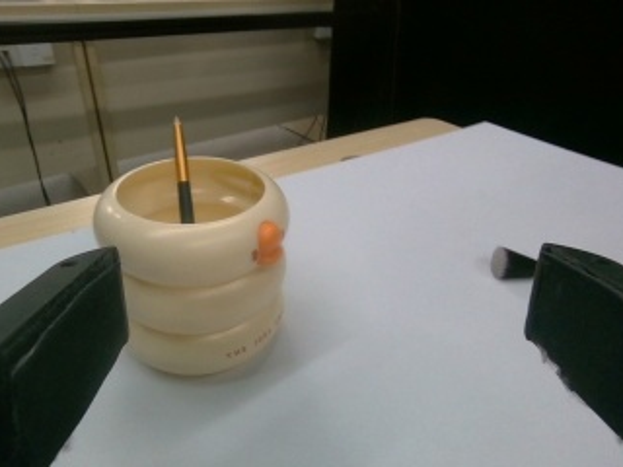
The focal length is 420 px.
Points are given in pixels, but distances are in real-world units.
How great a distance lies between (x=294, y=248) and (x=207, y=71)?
1359 mm

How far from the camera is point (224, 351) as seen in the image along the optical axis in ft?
0.748

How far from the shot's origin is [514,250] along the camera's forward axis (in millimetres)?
377

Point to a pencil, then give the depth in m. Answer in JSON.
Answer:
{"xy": [183, 172], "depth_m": 0.245}

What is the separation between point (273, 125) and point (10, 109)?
3.218 feet

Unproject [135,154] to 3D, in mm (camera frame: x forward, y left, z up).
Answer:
(1477, 633, 283)

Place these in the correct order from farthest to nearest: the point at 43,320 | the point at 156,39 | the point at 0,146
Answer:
the point at 156,39
the point at 0,146
the point at 43,320

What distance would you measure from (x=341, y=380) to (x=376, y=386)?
0.066 feet

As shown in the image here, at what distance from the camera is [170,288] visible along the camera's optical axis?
8.01 inches

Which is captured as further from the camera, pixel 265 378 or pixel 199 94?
pixel 199 94

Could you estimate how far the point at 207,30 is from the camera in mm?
1049

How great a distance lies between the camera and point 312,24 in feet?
4.101

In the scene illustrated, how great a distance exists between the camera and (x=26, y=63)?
1.113 meters

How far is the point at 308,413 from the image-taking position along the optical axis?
22.7 cm

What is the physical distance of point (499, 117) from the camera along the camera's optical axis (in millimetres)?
1218

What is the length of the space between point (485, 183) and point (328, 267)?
24.9cm

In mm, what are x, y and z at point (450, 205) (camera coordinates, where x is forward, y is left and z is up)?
(439, -141, 29)

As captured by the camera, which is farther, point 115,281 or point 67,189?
point 67,189
